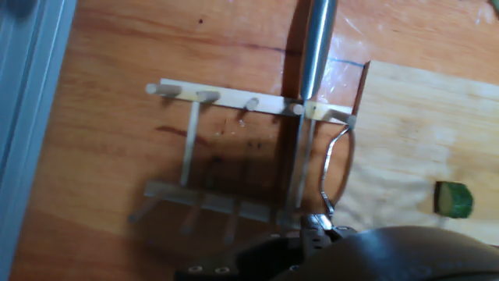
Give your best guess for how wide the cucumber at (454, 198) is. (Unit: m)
About 0.042 metres.
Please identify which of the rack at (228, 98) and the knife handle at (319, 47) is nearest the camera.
The knife handle.
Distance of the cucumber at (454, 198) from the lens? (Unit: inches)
About 14.3 inches.
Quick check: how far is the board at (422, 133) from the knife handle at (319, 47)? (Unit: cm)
About 17.2 centimetres.
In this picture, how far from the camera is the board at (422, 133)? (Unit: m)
About 0.386 metres.
